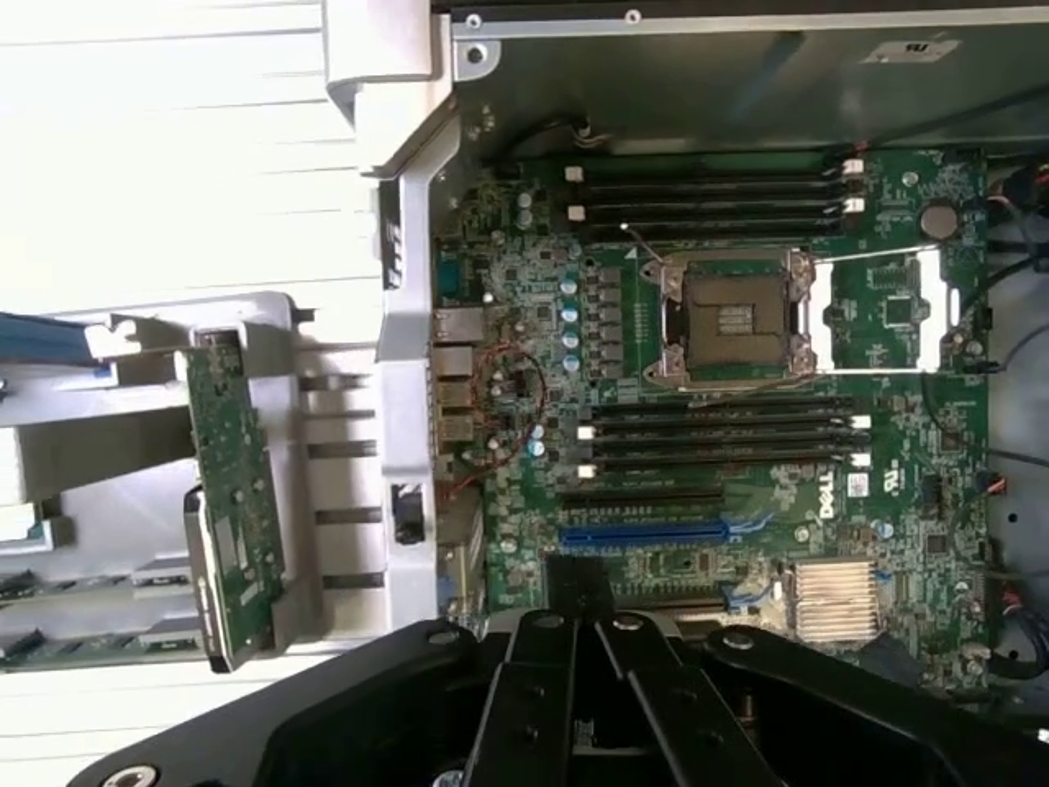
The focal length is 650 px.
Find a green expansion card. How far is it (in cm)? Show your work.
Location: (231, 515)
Edge pixels: (208, 332), (249, 656)
Size in the image = √((249 - 208)² + (656 - 332)²) = 327 px
Real size ≈ 16.4 cm
Depth = focal length × real size / size in the image = 650 × 16.4 / 327 = 32.6 cm
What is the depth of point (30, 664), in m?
0.36
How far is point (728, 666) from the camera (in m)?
0.10
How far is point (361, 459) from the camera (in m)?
0.39
